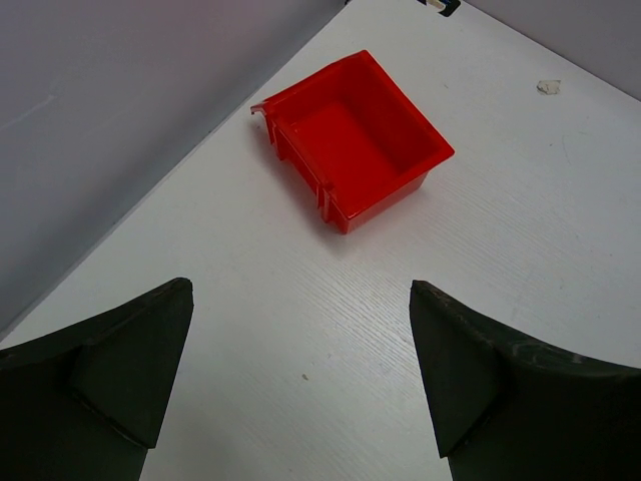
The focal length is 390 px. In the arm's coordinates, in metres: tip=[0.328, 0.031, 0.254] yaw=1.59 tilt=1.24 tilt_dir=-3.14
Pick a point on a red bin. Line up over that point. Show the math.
Red bin: pixel (356, 140)
Going straight down, the gripper lands at: (296, 349)
Error right in the picture: about 0.063 m
Error up in the picture: about 0.227 m
Picture right, in the arm's axes = (cos(yaw), sin(yaw)) = (cos(1.59), sin(1.59)) = (-0.019, 1.000)
Picture up, in the arm's axes = (-sin(yaw), cos(yaw)) = (-1.000, -0.019)
Move = error right * picture right + error up * picture up = 0.063 * (-0.019, 1.000) + 0.227 * (-1.000, -0.019) = (-0.228, 0.059) m
Goal = tip + move = (0.328, 0.031) + (-0.228, 0.059) = (0.100, 0.090) m
Length of the move = sqrt((-0.228)^2 + 0.059^2) = 0.236 m
Already lined up (within 0.02 m)? 0.236 >= 0.02, so no
